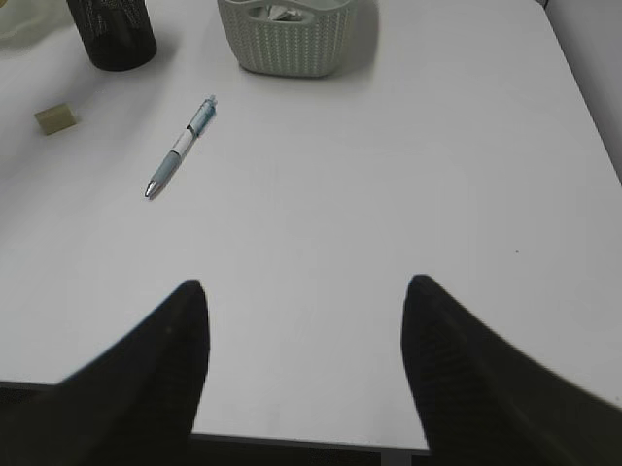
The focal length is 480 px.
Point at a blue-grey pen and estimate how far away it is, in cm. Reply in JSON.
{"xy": [195, 128], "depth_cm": 47.9}
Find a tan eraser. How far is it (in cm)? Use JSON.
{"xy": [54, 118], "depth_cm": 47.4}
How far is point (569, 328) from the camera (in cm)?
35.8
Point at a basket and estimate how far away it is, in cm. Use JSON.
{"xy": [307, 48], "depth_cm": 49.9}
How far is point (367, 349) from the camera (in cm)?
34.6
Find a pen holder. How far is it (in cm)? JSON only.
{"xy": [115, 31], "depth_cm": 51.2}
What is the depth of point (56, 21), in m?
0.599
